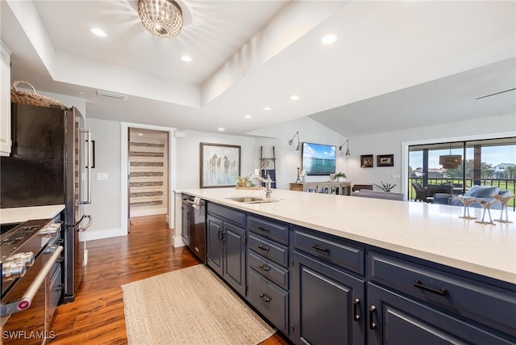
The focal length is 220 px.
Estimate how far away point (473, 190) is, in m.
4.295
